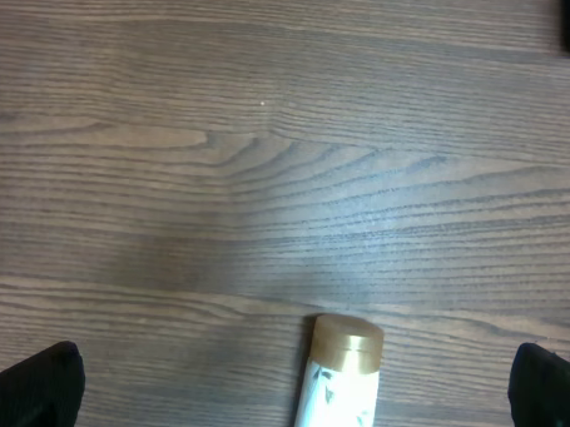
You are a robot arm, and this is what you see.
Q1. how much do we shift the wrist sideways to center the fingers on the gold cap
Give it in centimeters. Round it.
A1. right: 4 centimeters

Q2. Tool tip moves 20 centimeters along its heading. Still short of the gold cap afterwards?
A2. no

